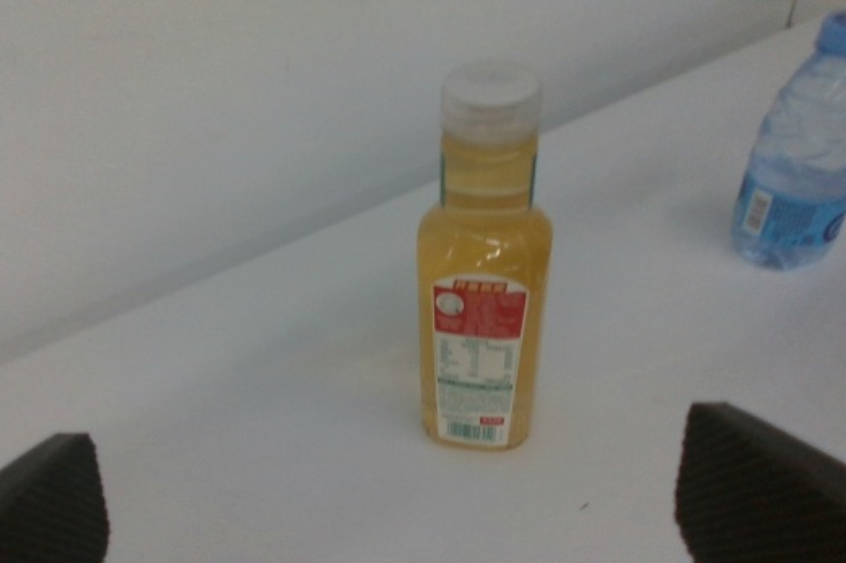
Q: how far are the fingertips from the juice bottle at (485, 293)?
21.3 cm

